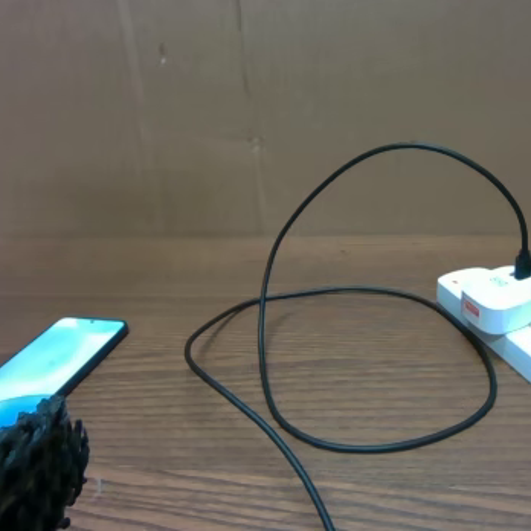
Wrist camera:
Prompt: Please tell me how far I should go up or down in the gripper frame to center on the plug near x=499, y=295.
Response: down: 115 millimeters

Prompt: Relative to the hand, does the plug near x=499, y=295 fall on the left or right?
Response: right

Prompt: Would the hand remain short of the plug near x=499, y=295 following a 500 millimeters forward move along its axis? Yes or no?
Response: no

